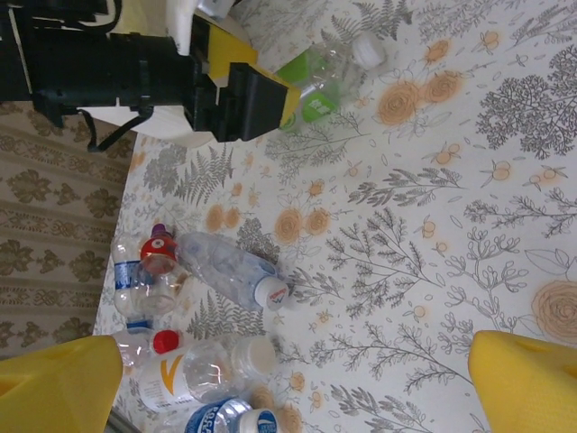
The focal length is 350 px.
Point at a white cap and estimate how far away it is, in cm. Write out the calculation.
Location: (370, 54)
Opposite edges: (359, 34), (375, 66)
Span in pixels = √((375 − 359)² + (66 − 34)²) = 36 px
Physical span ≈ 3.6 cm
Distance from the camera = focal length × physical span / span in pixels = 350 × 3.6 / 36 = 35.0 cm
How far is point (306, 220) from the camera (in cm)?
38.6
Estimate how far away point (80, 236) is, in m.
0.752
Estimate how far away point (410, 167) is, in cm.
31.7
